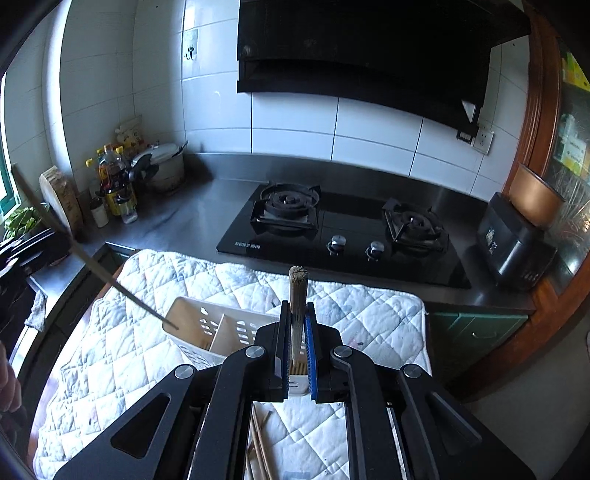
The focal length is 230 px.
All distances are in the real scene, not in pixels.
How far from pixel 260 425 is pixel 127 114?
50.73 inches

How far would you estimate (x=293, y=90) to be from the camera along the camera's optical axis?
2.057 ft

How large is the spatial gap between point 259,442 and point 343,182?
0.866 meters

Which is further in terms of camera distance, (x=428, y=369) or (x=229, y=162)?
(x=229, y=162)

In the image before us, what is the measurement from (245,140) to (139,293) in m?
0.707

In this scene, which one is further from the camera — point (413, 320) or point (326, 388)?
point (413, 320)

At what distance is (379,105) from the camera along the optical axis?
0.606 meters

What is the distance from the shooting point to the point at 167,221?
0.683m

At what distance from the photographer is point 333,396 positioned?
63mm

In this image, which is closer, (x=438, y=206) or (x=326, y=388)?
(x=326, y=388)

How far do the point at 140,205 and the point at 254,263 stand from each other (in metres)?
0.607

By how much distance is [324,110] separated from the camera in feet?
2.350

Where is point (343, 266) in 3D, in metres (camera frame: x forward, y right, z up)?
(0.565, 0.126, -0.039)

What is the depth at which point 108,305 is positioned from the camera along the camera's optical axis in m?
0.374

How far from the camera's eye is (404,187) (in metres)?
0.817

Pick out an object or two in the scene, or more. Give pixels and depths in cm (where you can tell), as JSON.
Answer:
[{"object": "tabletop", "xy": [207, 207], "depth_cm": 75.1}, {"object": "quilted cloth", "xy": [369, 314], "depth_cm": 42.7}, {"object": "stove", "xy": [343, 229], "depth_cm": 68.9}, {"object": "dark appliance", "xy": [516, 247]}]

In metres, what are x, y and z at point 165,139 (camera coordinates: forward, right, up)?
(0.866, -0.616, 0.535)

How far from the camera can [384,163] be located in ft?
2.625
